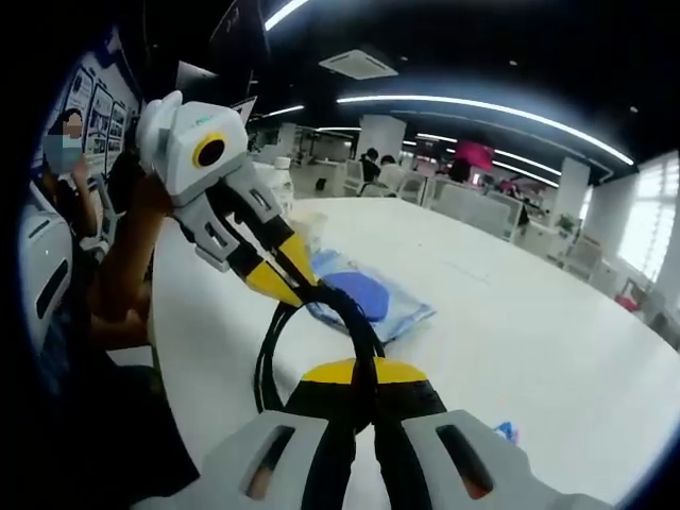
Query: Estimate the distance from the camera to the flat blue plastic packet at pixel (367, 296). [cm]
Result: Approximately 31.3 centimetres.
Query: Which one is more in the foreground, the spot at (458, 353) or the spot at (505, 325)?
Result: Going with the spot at (458, 353).
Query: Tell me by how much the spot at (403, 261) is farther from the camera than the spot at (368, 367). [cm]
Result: Something like 36.7 centimetres.
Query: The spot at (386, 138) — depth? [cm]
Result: Maybe 477.5 centimetres.
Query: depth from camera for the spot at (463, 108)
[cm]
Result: About 351.9 centimetres.
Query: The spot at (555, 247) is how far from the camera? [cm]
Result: 221.2 centimetres, roughly.
